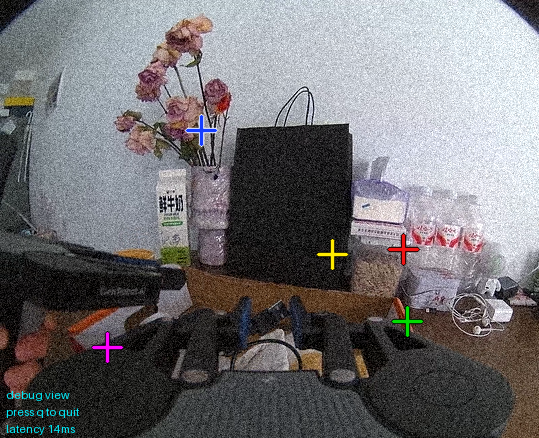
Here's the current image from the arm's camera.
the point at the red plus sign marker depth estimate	417 millimeters.
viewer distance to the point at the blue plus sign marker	563 millimeters.
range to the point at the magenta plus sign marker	60 millimeters.
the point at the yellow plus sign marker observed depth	475 millimeters.
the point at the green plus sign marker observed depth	237 millimeters.
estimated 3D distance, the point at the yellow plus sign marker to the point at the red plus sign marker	138 millimeters.
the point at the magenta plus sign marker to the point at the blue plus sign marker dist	604 millimeters.
